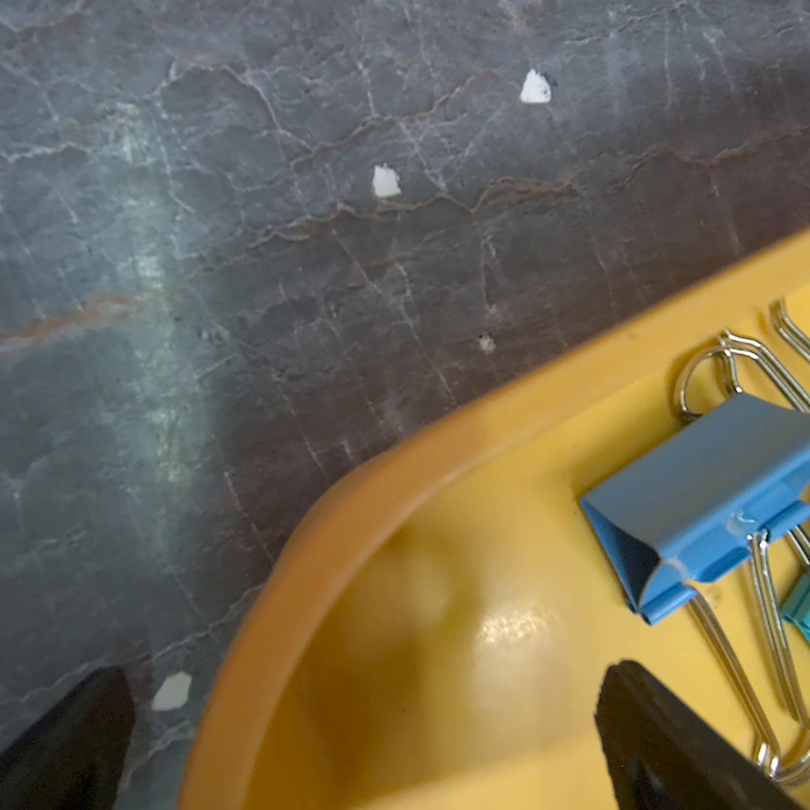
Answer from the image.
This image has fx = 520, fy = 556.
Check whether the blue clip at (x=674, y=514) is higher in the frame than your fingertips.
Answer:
Yes.
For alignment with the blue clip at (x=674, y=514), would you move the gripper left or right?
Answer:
Right.
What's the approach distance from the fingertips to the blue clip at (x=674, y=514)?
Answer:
2.7 cm.
